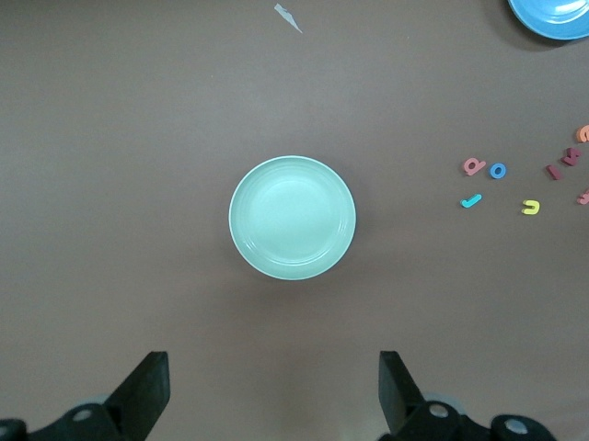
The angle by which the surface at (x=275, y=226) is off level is 1°.
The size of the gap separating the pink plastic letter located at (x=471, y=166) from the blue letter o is 11 mm.
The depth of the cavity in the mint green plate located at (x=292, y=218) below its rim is 20 mm.
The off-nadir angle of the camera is 10°.
